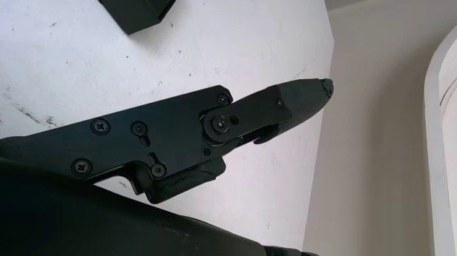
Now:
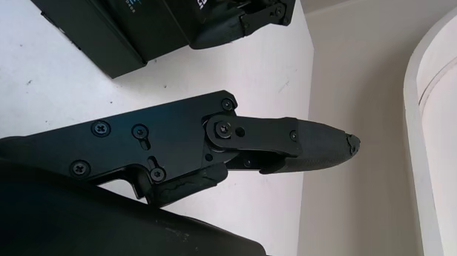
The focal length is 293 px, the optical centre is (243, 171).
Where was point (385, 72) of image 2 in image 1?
[407, 69]
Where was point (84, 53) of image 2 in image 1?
[102, 5]
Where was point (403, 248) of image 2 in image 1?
[414, 246]
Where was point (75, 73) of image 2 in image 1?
[95, 24]
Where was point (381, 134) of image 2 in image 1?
[399, 131]
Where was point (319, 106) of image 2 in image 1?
[337, 101]
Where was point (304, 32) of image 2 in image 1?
[325, 24]
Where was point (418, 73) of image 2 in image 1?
[440, 69]
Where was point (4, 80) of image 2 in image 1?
[31, 18]
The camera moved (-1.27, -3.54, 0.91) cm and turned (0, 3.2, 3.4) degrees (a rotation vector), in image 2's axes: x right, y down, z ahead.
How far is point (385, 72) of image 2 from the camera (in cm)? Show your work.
In image 1: (407, 69)
Lens distortion: small
With the camera's turn undone = (407, 69) rotated by (0, -3.2, -3.4) degrees = (380, 63)
Shift in y = 63 − 72 = -9 px, too small to triangulate
Depth ≈ 107.7 cm
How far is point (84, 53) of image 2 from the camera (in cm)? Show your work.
In image 1: (102, 5)
Lens distortion: small
With the camera's turn undone = (102, 5) rotated by (0, -3.2, -3.4) degrees = (71, 9)
Shift in y = 9 − 53 = -44 px
Pixels from centre = 9 − 171 = -162 px
Depth = (focal length × move down − pixels from centre × move ahead) ÷ shift = (293 × (-3.54) − (-162) × 0.91) ÷ (-44) = (-1037.22 − (-147.42)) ÷ (-44) = -889.8 ÷ (-44) = 20.2 cm
